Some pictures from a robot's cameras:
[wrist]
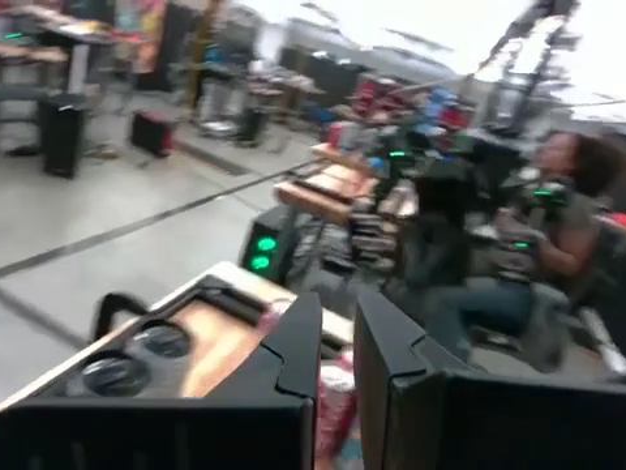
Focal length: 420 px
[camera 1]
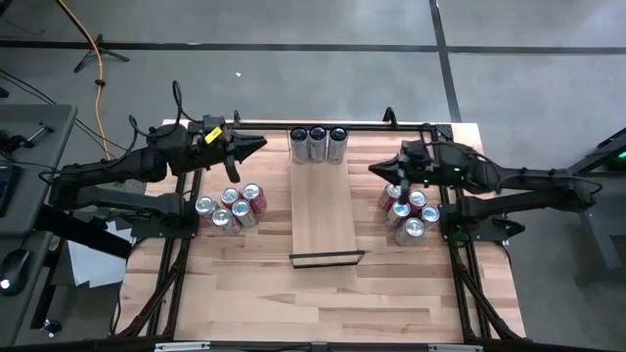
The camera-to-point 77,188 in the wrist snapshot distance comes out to 3.19 m.
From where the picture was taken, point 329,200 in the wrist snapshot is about 1.89 m away.
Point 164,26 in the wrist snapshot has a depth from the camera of 5.15 m.
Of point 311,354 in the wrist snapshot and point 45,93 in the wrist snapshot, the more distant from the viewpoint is point 45,93 in the wrist snapshot.
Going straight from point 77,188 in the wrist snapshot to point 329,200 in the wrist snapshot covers 2.33 m.
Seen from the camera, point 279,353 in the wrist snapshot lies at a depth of 0.07 m.
